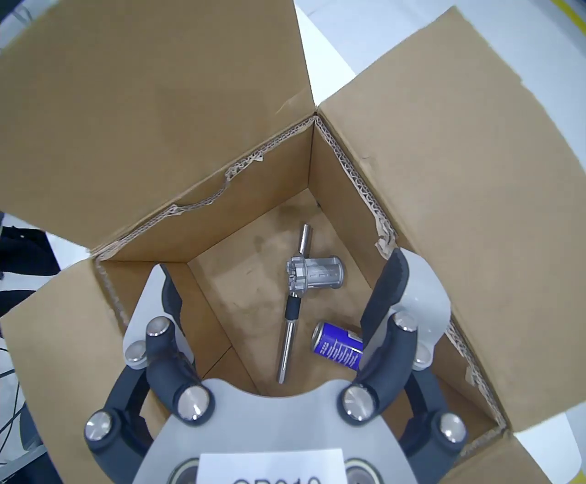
Say the depth of the spot at pixel x=342, y=337. Measure in centimeters. Number only. 26.7
Depth of the spot at pixel x=79, y=252 from the viewer, in centimeters? Number only. 35.0
Give the depth of the spot at pixel x=512, y=457 relative to the camera. Measure in centimeters. Number only. 14.5
The spot at pixel x=228, y=324 or the spot at pixel x=365, y=107: which one is farther away from the camera? spot at pixel x=228, y=324
